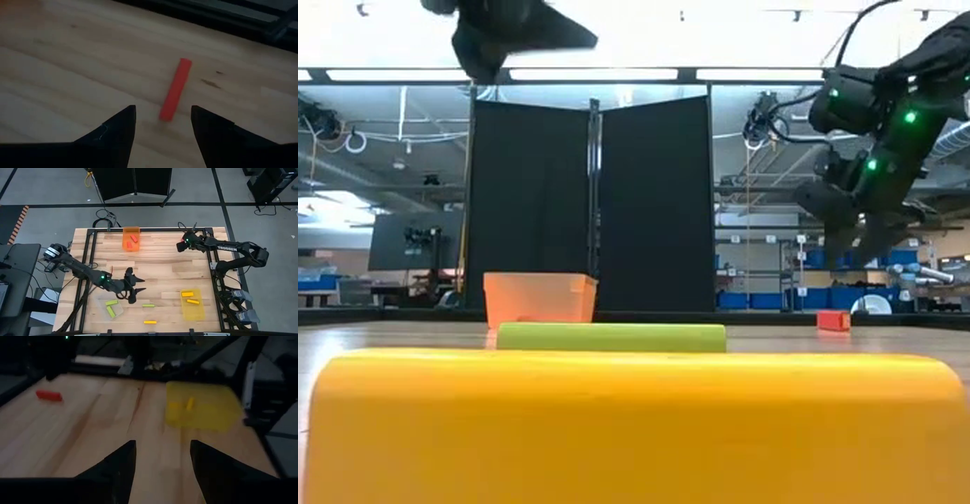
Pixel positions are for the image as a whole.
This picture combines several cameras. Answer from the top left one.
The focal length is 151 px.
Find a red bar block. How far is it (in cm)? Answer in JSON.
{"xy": [175, 95], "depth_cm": 17.0}
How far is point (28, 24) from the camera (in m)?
0.23
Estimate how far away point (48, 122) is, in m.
0.19
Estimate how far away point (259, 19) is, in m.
0.21
